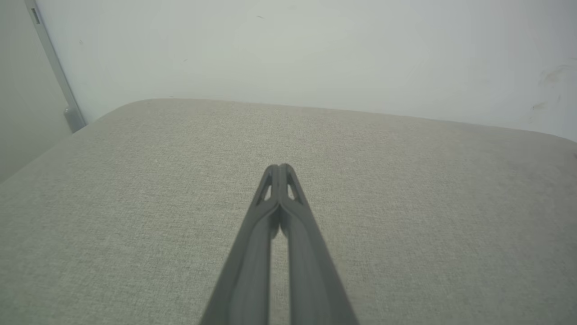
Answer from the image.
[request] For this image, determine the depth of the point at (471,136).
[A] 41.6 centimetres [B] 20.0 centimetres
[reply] [A] 41.6 centimetres
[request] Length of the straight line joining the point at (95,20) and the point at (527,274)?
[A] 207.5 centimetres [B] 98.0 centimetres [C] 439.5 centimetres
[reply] [B] 98.0 centimetres
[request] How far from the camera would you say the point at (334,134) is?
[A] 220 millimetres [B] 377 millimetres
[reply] [B] 377 millimetres
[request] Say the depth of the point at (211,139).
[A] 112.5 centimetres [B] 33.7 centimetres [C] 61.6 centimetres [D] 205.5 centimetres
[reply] [B] 33.7 centimetres
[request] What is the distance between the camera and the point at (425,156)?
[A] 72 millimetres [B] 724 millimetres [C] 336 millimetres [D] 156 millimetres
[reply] [C] 336 millimetres
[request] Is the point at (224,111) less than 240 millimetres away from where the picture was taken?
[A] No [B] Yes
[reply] [A] No
